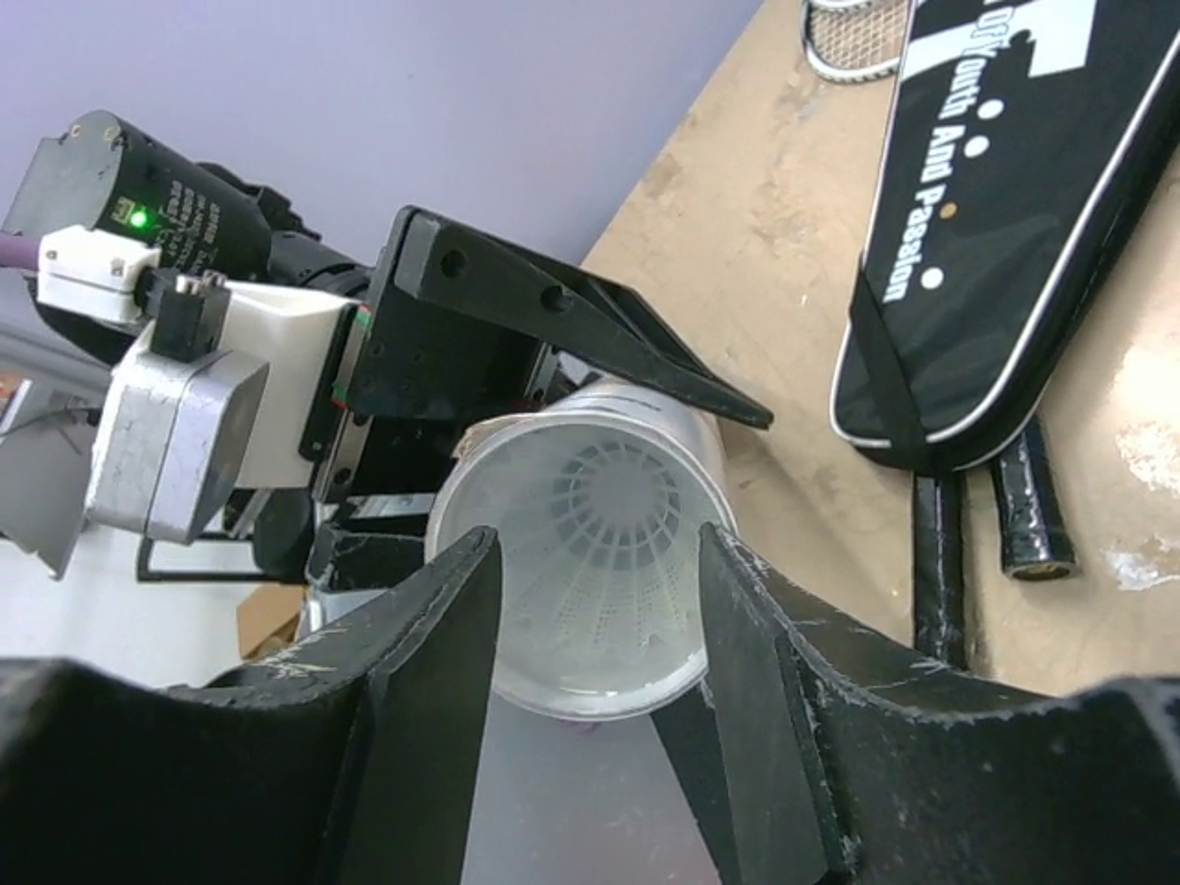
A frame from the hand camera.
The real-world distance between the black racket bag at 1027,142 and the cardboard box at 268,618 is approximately 276.9 centimeters.
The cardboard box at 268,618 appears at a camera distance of 260.9 centimeters.
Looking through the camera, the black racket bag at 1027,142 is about 36.0 centimeters away.
